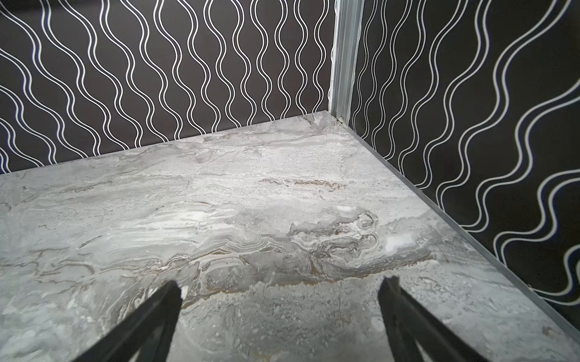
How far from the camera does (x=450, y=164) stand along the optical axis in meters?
0.27

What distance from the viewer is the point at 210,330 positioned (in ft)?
0.56

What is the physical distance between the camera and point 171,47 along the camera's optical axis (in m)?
0.37

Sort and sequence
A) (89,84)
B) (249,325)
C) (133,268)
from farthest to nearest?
1. (89,84)
2. (133,268)
3. (249,325)

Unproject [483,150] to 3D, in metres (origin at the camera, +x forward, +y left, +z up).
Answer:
(0.224, -0.226, 0.026)

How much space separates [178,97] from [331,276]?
0.42m

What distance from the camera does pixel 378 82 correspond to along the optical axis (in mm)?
373

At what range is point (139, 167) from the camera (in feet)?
1.16

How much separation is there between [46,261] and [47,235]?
47 mm

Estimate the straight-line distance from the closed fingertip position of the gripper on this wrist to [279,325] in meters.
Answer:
0.10

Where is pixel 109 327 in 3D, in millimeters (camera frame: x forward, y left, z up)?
(176, 148, -123)

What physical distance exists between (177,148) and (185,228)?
0.657 ft

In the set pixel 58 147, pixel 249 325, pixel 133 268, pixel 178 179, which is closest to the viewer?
pixel 249 325

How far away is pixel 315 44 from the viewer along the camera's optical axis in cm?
42.2

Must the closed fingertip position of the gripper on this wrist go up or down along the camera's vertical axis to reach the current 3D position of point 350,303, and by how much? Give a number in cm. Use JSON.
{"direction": "down", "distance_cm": 5.3}

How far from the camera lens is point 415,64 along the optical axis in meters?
0.29

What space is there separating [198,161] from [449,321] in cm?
36.4

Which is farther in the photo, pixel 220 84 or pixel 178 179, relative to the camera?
pixel 220 84

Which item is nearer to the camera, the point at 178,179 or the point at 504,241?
the point at 504,241

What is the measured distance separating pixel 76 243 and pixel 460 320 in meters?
0.40

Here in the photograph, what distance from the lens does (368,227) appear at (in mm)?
231

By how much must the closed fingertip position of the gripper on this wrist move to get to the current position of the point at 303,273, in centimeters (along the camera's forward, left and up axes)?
(10.5, -2.4, -3.9)

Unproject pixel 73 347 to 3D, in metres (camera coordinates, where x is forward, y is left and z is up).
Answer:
(0.167, 0.170, -0.133)

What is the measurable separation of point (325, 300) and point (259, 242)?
8.6cm

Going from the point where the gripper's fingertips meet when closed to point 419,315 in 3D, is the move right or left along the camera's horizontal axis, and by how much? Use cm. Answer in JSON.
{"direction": "right", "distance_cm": 4.9}

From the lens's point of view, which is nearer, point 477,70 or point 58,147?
point 477,70

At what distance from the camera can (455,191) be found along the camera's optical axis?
267mm
